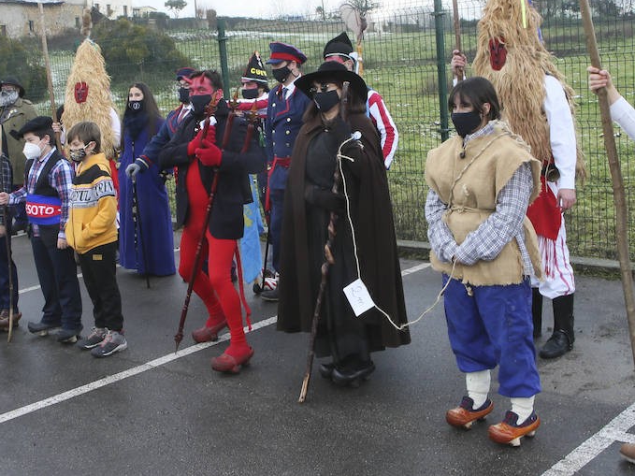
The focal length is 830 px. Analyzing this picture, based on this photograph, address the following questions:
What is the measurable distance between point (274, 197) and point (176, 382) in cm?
161

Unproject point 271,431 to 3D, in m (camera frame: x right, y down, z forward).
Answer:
(-0.26, 1.07, 4.77)

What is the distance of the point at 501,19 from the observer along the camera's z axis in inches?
221

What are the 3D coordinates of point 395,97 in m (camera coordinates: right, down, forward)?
(0.87, -1.59, 9.37)

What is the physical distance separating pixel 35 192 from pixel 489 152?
3.64 meters

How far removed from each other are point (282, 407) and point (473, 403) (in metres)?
1.14

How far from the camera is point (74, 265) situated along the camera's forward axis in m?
6.38

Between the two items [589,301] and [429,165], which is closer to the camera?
[429,165]

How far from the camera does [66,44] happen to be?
19.3 metres

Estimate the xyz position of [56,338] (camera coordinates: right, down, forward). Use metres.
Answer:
(-2.05, 0.79, 6.56)

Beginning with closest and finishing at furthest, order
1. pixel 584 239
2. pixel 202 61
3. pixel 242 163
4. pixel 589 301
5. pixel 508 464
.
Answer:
pixel 508 464 → pixel 242 163 → pixel 589 301 → pixel 584 239 → pixel 202 61

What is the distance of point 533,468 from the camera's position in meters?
4.21

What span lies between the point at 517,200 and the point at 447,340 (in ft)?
6.96

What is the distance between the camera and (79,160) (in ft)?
19.7

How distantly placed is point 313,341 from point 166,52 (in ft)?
25.6

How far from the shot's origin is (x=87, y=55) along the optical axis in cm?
951

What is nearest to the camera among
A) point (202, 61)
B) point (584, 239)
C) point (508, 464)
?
point (508, 464)

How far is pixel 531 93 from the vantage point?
17.9ft

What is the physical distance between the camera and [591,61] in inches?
151

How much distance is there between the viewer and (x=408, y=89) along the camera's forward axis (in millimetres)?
9295

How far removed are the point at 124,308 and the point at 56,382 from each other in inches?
65.7

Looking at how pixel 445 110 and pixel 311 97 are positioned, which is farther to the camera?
pixel 445 110

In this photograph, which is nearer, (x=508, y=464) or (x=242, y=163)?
(x=508, y=464)
